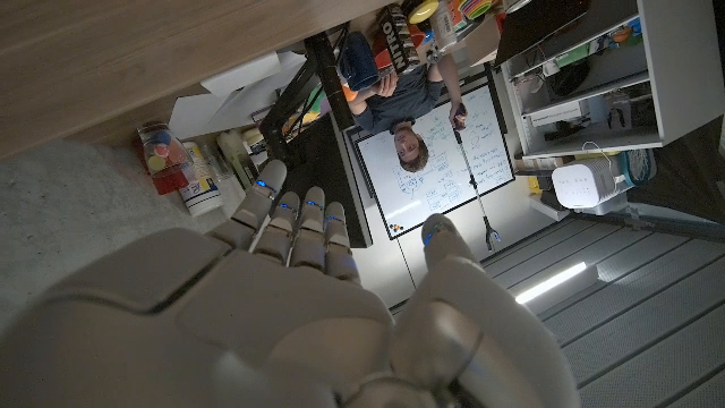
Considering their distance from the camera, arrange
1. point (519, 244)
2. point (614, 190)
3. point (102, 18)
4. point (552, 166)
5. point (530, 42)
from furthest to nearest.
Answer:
1. point (519, 244)
2. point (552, 166)
3. point (614, 190)
4. point (530, 42)
5. point (102, 18)

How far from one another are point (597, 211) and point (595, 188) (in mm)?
364

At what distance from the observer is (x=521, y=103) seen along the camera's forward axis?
208.1cm

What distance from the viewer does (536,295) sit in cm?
163.8

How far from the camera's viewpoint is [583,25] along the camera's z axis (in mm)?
1612

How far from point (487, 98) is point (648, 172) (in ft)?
3.585

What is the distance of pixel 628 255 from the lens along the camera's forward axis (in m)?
1.753

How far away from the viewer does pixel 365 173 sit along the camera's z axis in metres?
1.951

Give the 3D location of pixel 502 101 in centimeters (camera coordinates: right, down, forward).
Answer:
(121.2, -84.0, 210.2)

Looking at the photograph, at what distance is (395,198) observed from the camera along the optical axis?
201.1 centimetres

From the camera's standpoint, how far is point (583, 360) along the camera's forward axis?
1296mm

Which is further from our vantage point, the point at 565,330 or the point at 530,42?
the point at 565,330

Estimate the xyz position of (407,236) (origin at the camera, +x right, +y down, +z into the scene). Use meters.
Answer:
(0.455, 0.223, 2.298)

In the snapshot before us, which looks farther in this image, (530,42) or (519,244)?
(519,244)

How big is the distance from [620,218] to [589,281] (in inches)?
32.21

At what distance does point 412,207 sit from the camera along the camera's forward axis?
2041 millimetres

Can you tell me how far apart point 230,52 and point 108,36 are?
0.436 ft

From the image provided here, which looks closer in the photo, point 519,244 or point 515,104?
point 515,104

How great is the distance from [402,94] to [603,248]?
1.888 meters

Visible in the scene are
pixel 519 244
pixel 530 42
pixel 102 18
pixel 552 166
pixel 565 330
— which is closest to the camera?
pixel 102 18

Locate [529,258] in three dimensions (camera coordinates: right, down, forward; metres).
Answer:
(1.486, 0.391, 2.170)

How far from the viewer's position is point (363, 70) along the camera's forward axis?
1.968 feet

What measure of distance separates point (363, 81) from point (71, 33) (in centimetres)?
49.8
